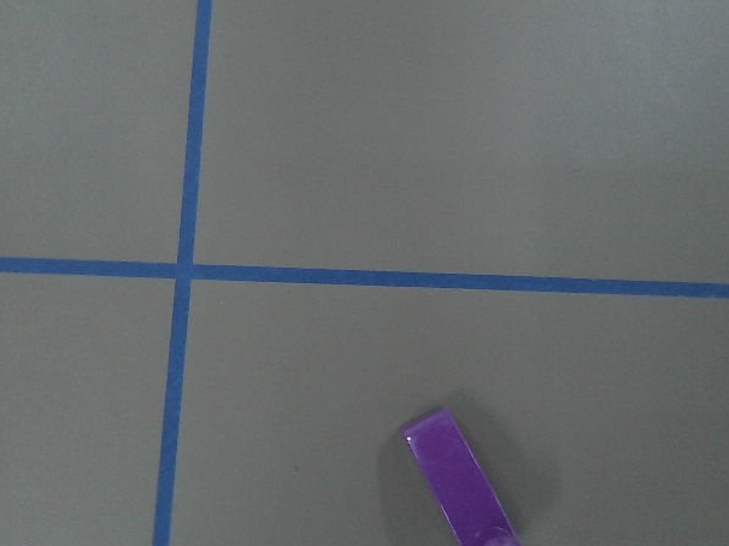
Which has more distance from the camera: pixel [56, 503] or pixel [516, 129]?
Pixel [516, 129]
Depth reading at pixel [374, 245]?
36.8cm
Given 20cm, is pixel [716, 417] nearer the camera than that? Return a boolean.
False
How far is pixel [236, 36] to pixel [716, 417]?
40.7cm
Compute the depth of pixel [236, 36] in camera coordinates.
38.3cm
